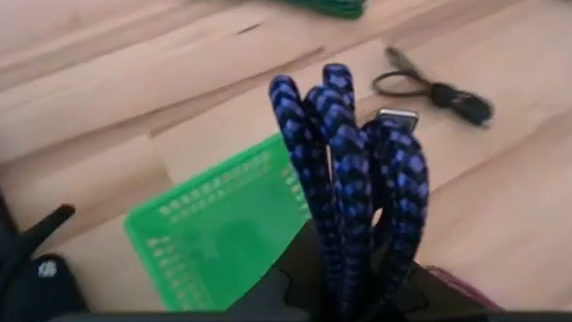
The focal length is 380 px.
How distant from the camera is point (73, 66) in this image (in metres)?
0.279

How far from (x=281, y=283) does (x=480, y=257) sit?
28.9 cm

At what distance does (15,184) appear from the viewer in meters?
0.259

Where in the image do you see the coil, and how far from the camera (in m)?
(342, 293), 0.066 m

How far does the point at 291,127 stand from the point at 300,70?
0.825ft

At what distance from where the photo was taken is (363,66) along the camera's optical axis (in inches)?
12.37

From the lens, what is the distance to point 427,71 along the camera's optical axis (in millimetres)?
323

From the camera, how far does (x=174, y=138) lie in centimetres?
28.0

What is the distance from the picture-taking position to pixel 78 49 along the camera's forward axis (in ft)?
0.923

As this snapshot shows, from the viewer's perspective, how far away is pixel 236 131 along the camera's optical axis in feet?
0.945

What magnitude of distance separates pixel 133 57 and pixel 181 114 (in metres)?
0.056

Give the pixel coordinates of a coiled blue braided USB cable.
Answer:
[348, 163]

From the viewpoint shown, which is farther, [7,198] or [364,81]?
[364,81]

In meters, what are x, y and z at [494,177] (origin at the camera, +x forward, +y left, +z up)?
(0.315, -0.180, -0.014)

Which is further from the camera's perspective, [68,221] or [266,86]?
[266,86]

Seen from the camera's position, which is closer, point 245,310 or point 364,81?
point 245,310

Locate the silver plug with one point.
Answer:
(397,115)

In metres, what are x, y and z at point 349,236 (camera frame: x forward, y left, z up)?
(0.061, -0.010, -0.012)

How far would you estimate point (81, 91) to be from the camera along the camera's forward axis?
276 millimetres

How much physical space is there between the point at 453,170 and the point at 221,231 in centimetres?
19.6
